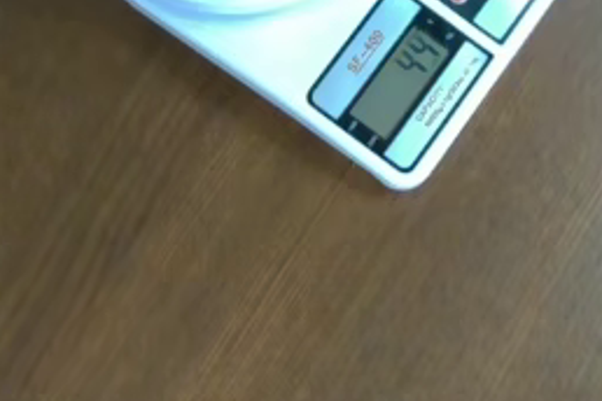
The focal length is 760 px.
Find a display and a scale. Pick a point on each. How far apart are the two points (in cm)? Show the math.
Display: at (400, 80), depth ~ 32.9 cm
Scale: at (369, 22), depth ~ 33.0 cm
Offset across the image ~ 2.9 cm
Depth offset = 33.0 - 32.9 = 0.1 cm
Total distance = sqrt(offset across the image**2 + depth offset**2) = sqrt(2.9**2 + 0.1**2) = 2.9 cm
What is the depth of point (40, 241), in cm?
33.5
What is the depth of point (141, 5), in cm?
32.9
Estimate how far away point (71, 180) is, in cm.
34.0
